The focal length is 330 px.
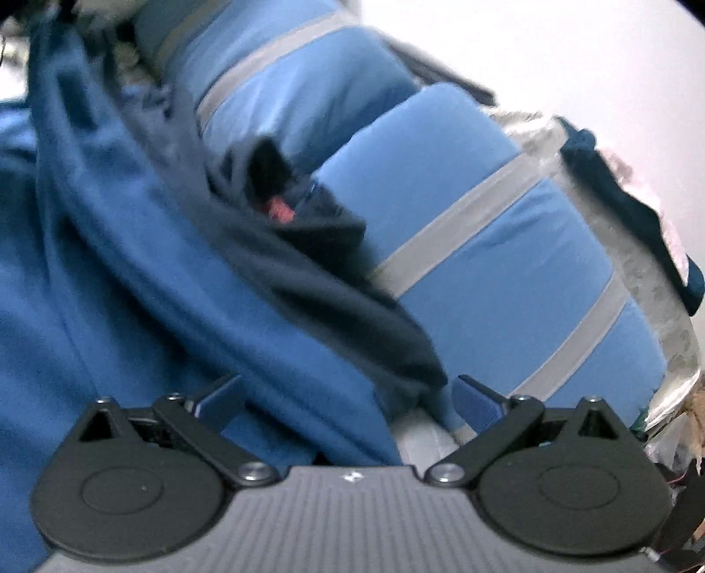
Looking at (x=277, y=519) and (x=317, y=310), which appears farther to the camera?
(x=317, y=310)

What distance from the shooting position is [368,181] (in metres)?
0.38

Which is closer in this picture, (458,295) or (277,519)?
(277,519)

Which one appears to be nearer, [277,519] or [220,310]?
[277,519]

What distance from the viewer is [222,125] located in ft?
1.30

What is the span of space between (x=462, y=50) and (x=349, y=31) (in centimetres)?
39.0

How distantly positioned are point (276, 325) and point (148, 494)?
0.620 feet

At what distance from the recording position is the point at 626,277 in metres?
0.41

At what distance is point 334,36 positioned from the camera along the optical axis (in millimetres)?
376

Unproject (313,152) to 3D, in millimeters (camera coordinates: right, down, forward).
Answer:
(-50, -193, 401)

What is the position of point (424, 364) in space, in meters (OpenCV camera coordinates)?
(0.071, 0.064, 0.309)

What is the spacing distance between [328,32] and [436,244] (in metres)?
0.37

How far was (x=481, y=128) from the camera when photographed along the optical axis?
0.37m

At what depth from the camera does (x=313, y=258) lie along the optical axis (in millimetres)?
307

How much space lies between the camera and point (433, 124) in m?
0.37

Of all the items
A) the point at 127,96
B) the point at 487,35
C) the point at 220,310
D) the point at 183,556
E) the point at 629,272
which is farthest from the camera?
the point at 487,35

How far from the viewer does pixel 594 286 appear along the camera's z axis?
0.33 m

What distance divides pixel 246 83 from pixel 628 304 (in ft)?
2.04

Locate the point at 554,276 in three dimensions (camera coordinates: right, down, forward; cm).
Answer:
(24.2, -2.7, 33.7)

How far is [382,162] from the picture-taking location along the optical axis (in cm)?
37.7

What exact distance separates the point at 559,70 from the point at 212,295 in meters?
0.84

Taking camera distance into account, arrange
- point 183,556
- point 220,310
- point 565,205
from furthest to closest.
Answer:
point 565,205 → point 220,310 → point 183,556

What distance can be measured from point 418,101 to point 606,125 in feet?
1.70
